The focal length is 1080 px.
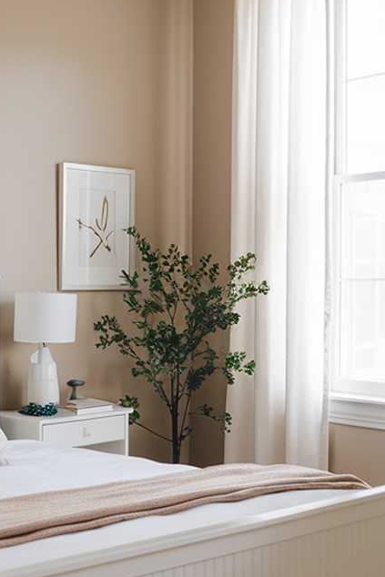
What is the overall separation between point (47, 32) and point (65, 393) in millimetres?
1592

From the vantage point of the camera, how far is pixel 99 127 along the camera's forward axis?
4.98 metres

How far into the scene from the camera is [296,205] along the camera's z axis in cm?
465

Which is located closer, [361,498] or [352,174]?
[361,498]

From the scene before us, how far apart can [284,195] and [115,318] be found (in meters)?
0.96

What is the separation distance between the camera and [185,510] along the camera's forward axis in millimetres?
2785

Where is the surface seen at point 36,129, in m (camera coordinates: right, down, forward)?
(-0.68, -0.69, 4.73)

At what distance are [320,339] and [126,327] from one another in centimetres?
98

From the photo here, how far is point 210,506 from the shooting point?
9.32ft

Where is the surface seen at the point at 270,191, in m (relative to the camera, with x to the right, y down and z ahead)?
(0.35, -0.43, 4.83)

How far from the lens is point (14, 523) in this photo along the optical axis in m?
2.55

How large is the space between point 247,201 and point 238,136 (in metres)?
0.30

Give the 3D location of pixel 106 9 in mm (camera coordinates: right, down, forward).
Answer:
(-398, -1281, 5005)

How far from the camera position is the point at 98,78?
4.98 metres

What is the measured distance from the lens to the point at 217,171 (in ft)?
17.1

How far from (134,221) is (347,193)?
1034mm

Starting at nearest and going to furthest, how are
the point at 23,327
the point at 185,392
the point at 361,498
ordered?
the point at 361,498 < the point at 23,327 < the point at 185,392

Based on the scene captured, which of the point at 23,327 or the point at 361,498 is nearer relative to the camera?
the point at 361,498

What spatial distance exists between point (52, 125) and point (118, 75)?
1.55 ft

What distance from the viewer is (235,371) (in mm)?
4828

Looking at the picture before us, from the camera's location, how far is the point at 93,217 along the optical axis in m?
4.93

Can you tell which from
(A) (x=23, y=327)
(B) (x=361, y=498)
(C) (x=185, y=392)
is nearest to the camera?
(B) (x=361, y=498)

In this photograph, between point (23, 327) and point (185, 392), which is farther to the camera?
point (185, 392)
